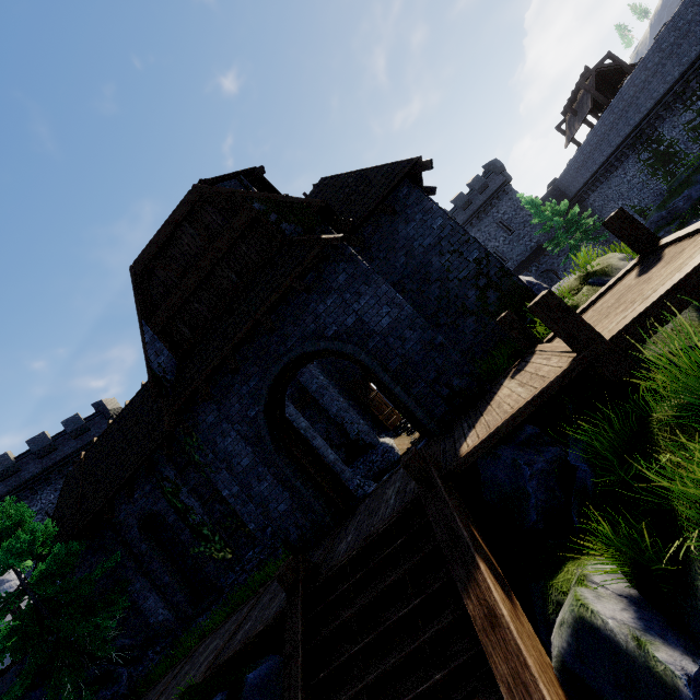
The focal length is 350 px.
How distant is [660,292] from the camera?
470cm

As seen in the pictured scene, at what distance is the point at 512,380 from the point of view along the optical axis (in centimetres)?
687

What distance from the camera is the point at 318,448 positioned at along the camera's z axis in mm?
11828

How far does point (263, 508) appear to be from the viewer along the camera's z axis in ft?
29.5

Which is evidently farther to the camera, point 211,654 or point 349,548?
point 211,654

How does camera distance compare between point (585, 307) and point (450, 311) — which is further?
point (450, 311)

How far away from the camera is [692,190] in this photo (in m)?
21.8

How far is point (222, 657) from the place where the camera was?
6629mm

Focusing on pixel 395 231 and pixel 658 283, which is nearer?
pixel 658 283

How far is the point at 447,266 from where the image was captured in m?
10.7

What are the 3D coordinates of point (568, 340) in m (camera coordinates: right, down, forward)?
(3.08, -0.13, 4.93)

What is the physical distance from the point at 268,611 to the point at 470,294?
30.6 ft

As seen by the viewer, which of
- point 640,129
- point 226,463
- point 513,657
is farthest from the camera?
point 640,129

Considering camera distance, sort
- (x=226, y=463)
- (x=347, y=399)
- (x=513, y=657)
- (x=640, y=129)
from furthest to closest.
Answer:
(x=640, y=129)
(x=347, y=399)
(x=226, y=463)
(x=513, y=657)

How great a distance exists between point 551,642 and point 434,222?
10.1m

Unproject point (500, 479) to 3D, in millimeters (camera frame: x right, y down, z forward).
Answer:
(2268, 1954, 5277)

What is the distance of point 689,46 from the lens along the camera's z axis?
20.3 m

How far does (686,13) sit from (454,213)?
2277 centimetres

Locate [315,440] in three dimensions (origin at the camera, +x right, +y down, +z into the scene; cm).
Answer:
(-119, 313, 1212)

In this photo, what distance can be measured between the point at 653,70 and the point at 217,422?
33.7 meters

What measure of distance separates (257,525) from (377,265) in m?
9.79

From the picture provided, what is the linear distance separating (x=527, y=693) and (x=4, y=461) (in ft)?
123

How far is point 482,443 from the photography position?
5145mm
